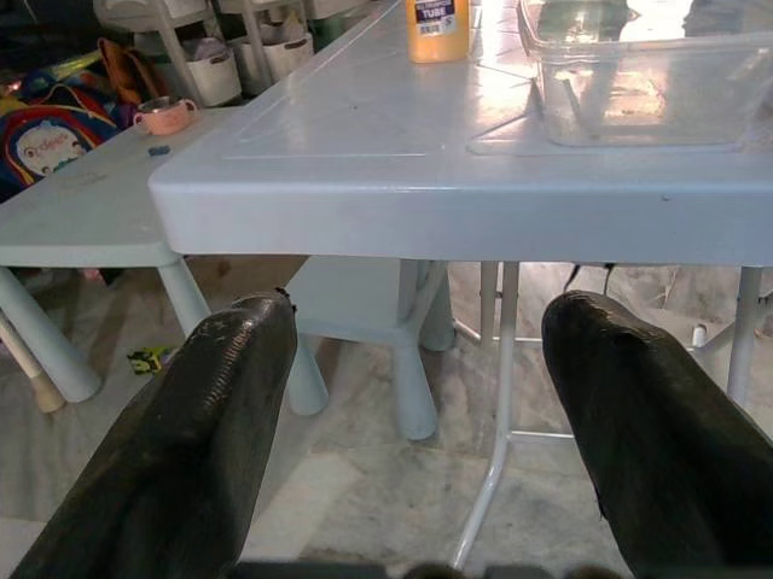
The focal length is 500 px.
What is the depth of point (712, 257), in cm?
22.5
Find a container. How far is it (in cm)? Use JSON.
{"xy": [439, 23], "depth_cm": 40.8}
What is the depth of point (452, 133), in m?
0.286
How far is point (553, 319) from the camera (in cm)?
10.1
